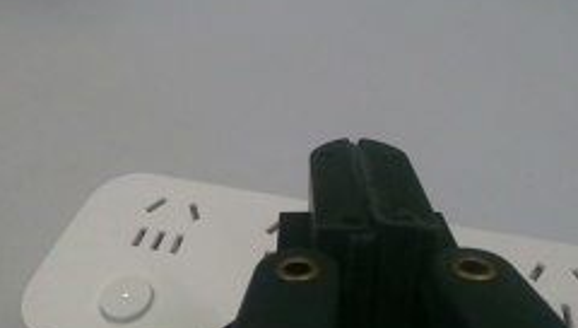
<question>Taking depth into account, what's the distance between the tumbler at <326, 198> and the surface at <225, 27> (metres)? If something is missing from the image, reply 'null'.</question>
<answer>null</answer>
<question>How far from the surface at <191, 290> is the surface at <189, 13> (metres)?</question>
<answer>~0.24 metres</answer>
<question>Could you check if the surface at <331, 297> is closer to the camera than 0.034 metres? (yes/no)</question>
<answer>no</answer>
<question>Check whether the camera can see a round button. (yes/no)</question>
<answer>yes</answer>
